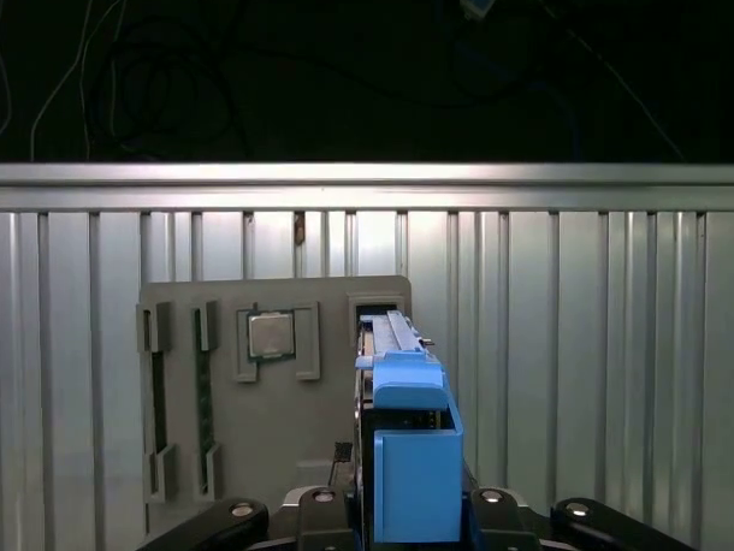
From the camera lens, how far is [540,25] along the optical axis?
44.64 inches

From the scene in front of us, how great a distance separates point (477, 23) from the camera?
1.13 m

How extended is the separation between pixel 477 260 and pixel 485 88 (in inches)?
35.09

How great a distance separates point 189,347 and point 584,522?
1.053 ft

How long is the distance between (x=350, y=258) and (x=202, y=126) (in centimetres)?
90.4

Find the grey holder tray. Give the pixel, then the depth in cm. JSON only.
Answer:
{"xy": [277, 454], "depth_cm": 36.5}

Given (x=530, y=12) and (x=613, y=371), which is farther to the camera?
(x=530, y=12)

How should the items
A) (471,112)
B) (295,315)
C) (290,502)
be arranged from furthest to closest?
(471,112) → (295,315) → (290,502)

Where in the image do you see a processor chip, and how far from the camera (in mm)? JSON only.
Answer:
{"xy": [272, 336], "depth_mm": 356}

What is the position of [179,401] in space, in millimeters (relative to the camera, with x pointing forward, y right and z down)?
(365, -144, 97)

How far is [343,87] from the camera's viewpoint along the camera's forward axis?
112.2 centimetres

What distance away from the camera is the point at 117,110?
1.13m

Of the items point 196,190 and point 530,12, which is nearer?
point 196,190

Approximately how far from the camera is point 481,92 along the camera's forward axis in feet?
3.70

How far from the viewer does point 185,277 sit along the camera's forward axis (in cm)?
37.1

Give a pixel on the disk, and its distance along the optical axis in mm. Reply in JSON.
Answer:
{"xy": [410, 442], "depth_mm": 106}

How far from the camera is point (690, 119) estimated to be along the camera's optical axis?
114.4cm

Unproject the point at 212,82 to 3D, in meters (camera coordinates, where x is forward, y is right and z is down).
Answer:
(1.127, -0.366, -0.457)

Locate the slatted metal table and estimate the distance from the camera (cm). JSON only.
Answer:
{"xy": [590, 345], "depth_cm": 37.5}

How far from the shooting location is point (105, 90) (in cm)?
113.4

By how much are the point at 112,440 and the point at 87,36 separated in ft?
3.74
